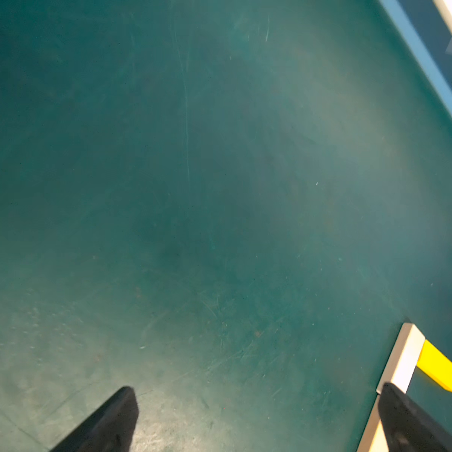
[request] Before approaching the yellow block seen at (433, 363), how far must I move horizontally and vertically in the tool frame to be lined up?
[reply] Shift 0.22 metres to the right and 0.19 metres down.
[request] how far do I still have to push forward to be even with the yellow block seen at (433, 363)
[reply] About 0.15 metres along the axis.
